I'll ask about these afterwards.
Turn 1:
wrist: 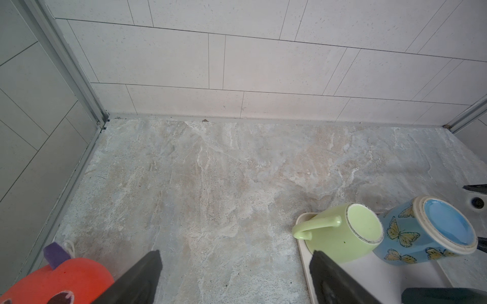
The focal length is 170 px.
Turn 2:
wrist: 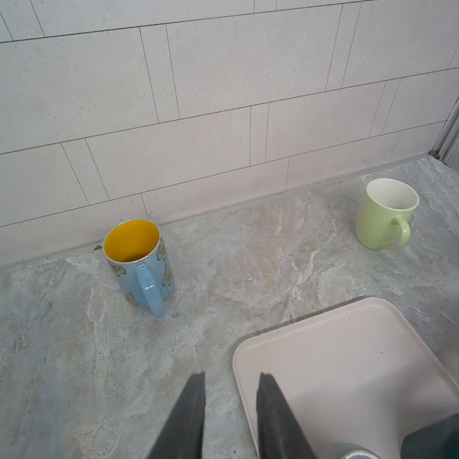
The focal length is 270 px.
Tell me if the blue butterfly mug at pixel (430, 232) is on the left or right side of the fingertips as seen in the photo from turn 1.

right

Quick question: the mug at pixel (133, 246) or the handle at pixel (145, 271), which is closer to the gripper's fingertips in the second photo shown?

the handle

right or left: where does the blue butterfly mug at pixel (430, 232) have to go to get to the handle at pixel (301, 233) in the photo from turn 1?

left

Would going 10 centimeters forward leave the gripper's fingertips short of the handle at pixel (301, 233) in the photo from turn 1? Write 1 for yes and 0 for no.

1

